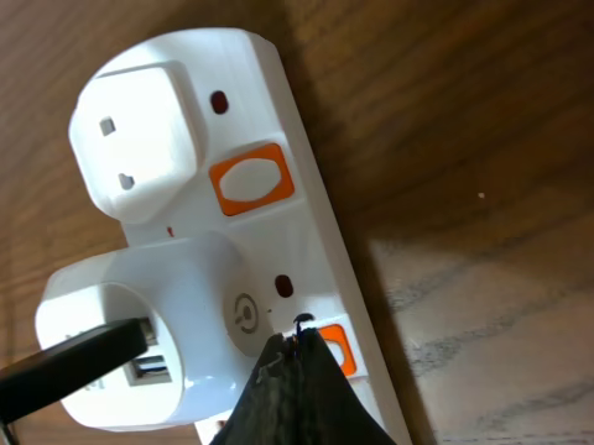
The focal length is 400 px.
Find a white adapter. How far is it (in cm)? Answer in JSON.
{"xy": [192, 148], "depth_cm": 11.2}
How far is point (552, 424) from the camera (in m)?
0.112
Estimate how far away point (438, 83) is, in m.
0.109
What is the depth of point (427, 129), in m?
0.112
